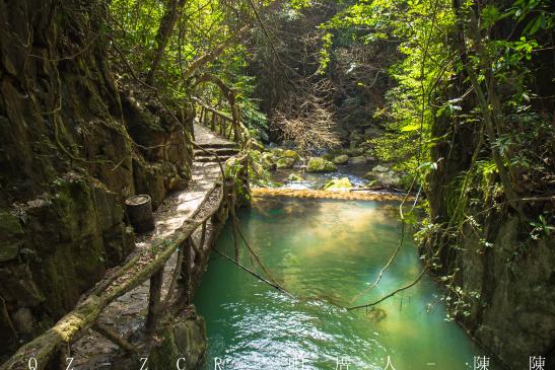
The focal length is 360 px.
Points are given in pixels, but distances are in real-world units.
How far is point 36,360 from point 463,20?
4520 mm

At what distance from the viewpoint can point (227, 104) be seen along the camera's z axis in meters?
16.9

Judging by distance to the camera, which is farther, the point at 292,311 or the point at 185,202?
the point at 185,202

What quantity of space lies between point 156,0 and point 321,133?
494 centimetres

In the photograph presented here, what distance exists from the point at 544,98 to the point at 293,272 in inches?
206

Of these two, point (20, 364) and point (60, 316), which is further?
point (60, 316)

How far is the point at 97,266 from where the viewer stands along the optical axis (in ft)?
14.4

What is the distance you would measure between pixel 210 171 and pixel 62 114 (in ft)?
19.7

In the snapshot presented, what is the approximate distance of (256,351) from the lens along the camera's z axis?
5103 millimetres

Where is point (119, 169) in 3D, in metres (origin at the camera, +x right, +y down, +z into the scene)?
(-2.43, -0.23, 5.52)

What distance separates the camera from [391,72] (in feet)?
31.5

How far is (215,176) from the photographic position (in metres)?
9.61

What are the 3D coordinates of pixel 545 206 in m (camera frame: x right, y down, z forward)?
(3.13, 0.25, 4.17)

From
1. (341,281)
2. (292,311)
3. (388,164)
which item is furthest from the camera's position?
(388,164)

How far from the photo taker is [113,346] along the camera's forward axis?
3.48m

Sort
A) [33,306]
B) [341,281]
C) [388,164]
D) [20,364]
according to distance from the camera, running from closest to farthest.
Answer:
[20,364] → [33,306] → [341,281] → [388,164]

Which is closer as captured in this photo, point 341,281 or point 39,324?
point 39,324

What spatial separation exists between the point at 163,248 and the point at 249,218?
713 cm

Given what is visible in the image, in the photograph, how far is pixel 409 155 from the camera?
10562 millimetres

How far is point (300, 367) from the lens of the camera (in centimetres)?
481

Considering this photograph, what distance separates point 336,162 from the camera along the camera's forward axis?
18864 mm

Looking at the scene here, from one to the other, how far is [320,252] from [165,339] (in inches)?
208

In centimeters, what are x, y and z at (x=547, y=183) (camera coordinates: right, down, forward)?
(315, -1, 416)
